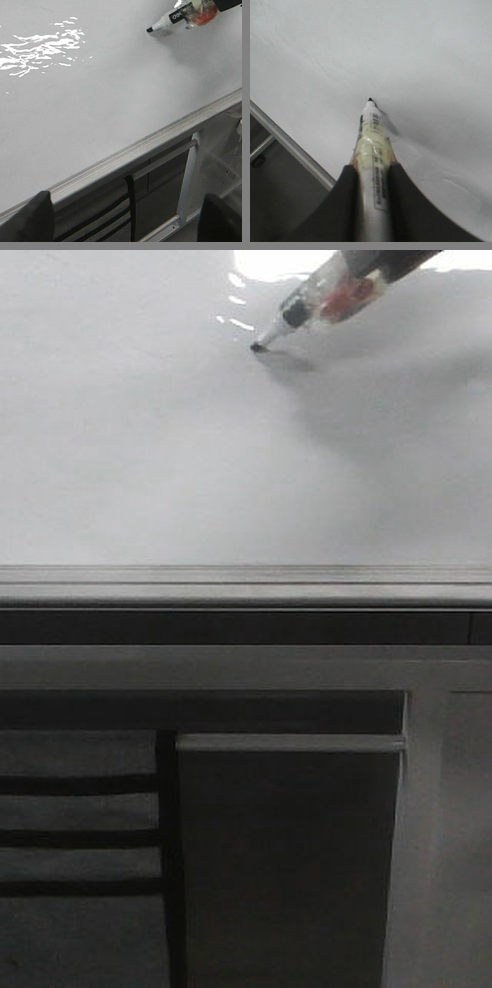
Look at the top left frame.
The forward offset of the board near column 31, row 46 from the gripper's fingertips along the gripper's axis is 20.9 centimeters.
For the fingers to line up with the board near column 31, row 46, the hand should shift 8.9 centimeters left.
